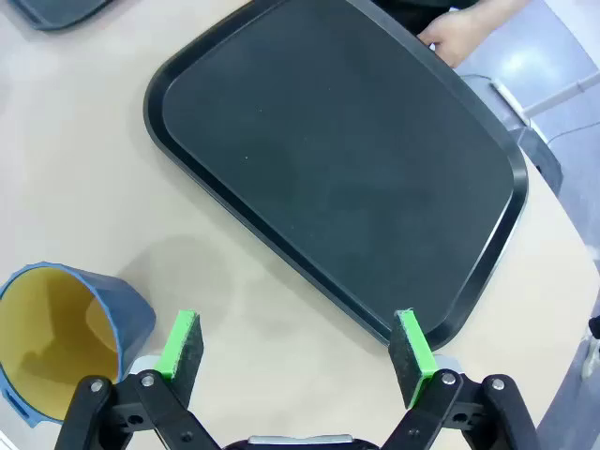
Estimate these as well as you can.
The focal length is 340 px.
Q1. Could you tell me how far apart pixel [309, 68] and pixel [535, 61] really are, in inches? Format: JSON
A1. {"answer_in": 88.0}

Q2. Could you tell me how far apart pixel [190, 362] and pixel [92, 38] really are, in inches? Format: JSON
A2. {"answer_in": 12.5}

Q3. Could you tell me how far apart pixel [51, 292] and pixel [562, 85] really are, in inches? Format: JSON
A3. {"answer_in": 104.4}

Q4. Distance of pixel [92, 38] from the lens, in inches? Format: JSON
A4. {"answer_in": 9.7}

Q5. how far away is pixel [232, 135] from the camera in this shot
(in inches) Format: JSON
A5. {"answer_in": 10.4}

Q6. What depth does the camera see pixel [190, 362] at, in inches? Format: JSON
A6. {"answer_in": 4.5}

